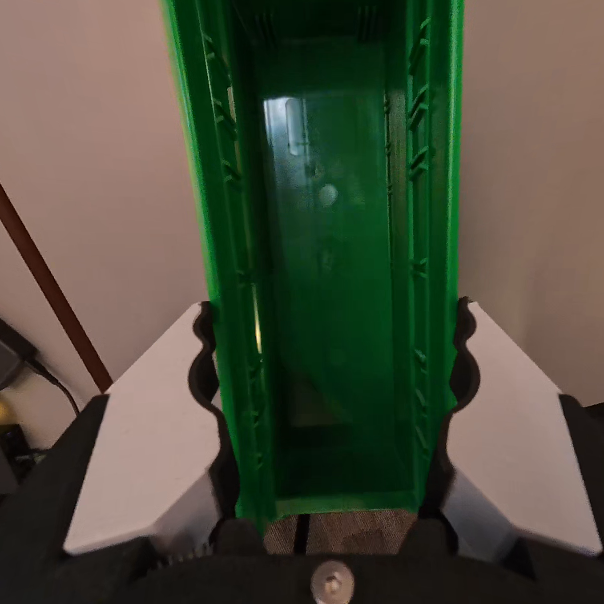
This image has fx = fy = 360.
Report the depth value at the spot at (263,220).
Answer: 0.21 m.
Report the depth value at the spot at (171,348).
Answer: 0.11 m.
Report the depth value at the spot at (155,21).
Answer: 0.31 m.
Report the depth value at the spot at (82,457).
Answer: 0.07 m.
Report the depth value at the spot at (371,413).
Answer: 0.22 m.
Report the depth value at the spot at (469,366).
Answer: 0.09 m.
